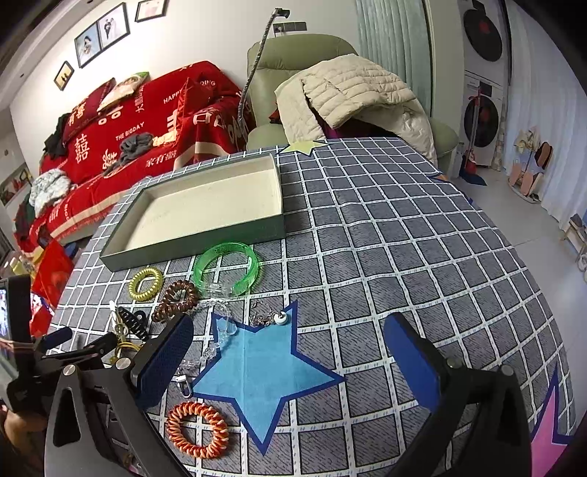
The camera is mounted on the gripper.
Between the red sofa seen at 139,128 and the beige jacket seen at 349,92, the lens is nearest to the beige jacket.
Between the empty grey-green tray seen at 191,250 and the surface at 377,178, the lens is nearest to the empty grey-green tray seen at 191,250.
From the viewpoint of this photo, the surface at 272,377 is 163 millimetres away.
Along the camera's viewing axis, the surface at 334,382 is 153 millimetres out.
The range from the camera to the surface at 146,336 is 197 millimetres.
